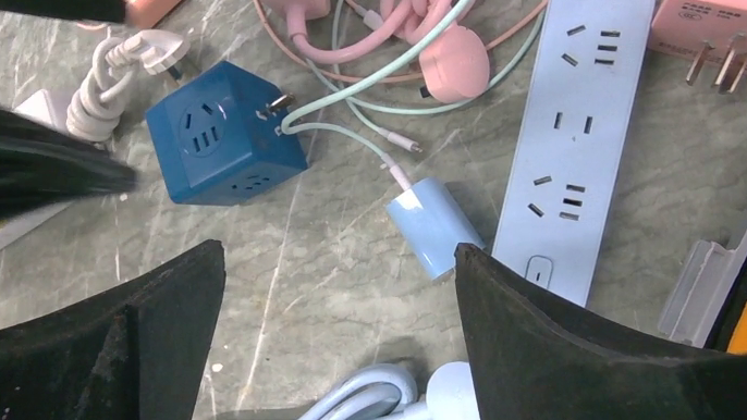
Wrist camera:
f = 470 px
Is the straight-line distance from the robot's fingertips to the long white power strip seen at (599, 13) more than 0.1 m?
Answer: Yes
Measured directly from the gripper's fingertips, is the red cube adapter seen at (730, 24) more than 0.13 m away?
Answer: Yes
